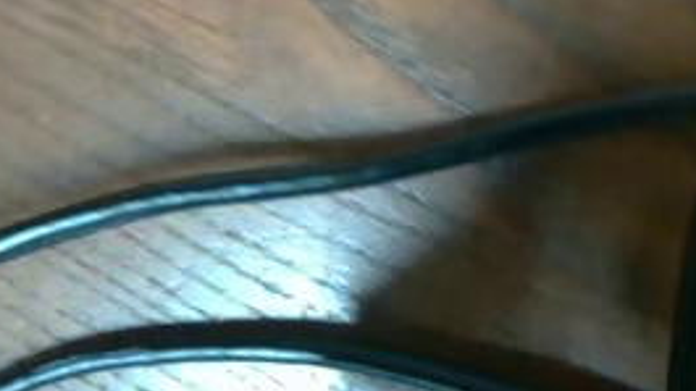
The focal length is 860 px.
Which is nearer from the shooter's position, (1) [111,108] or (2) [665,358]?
(2) [665,358]

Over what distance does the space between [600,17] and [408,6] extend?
25mm

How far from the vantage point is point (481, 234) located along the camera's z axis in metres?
0.113

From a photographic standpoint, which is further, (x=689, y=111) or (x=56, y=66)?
(x=56, y=66)

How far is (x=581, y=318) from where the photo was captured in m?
0.110

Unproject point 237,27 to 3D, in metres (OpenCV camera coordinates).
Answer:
(-0.015, -0.023, 0.120)

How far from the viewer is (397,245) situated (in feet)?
0.382

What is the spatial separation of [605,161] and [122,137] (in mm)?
69

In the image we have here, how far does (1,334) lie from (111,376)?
20 mm

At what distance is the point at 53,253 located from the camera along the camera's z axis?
0.133 metres

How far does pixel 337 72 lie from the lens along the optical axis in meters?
0.116

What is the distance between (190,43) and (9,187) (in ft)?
0.123

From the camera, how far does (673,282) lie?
4.16 inches

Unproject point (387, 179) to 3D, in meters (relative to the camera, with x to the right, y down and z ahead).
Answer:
(0.006, -0.002, 0.115)

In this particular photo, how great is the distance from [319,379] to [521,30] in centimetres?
5.6

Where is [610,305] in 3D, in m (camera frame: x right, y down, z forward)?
(0.034, 0.014, 0.108)

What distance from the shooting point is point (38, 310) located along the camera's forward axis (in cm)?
13.5

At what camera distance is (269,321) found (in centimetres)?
12.4

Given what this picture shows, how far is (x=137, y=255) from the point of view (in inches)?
5.07

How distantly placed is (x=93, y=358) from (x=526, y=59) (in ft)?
0.251

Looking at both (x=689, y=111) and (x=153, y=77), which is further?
(x=153, y=77)
